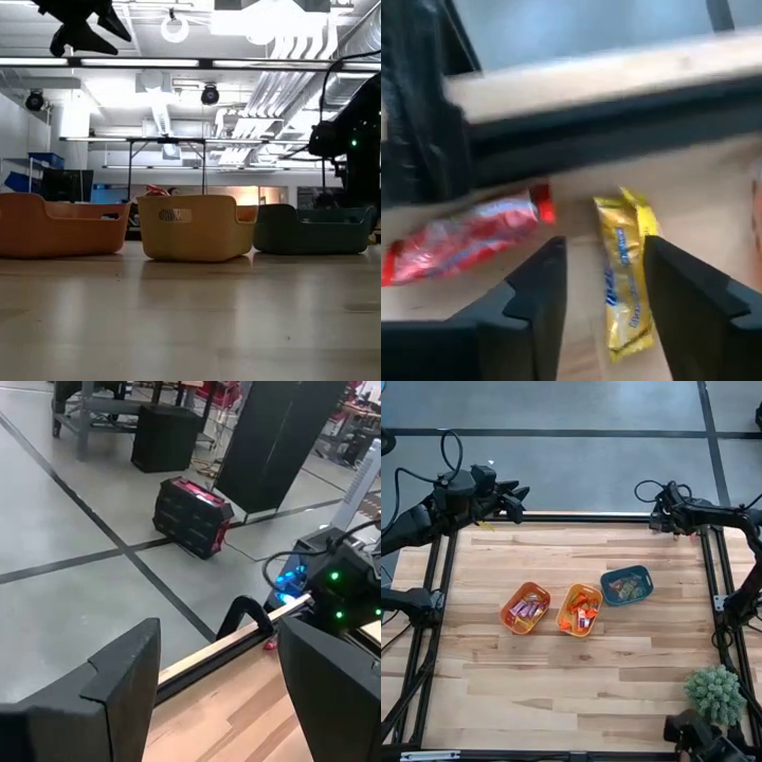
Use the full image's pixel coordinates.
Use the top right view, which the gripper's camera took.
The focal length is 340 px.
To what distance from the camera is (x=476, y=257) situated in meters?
0.120

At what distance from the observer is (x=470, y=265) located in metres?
0.120

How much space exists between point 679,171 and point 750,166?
30 millimetres

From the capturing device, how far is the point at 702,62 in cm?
13.8

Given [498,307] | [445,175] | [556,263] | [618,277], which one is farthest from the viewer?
[618,277]

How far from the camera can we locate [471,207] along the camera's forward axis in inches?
4.92

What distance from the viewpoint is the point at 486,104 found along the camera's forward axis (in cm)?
13.1

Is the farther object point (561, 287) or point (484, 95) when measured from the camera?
point (484, 95)

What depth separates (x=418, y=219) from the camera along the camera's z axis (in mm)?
129

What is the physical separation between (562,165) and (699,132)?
0.174ft

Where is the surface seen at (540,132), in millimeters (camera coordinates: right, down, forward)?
(-11, -20, 120)

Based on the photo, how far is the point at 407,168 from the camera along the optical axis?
101 mm

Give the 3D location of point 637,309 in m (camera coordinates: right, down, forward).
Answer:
(0.024, 0.043, 0.124)

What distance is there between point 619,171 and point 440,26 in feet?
0.254

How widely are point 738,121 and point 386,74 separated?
0.119 m

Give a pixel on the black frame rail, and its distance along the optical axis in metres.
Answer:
[414, 117], 0.095 metres

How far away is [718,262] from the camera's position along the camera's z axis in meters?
0.131

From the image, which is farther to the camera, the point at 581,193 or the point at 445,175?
the point at 581,193
